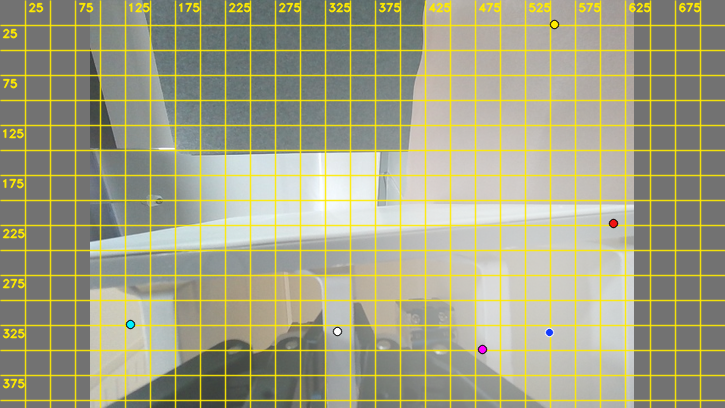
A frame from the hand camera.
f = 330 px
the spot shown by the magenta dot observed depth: 14.7 centimetres
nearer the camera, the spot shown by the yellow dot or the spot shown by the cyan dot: the spot shown by the cyan dot
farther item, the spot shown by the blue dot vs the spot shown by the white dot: the spot shown by the blue dot
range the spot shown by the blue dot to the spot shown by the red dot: 9.9 centimetres
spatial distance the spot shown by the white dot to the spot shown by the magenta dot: 6.8 centimetres
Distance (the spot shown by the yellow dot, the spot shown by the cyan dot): 34.0 centimetres
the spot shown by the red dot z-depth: 14.0 centimetres
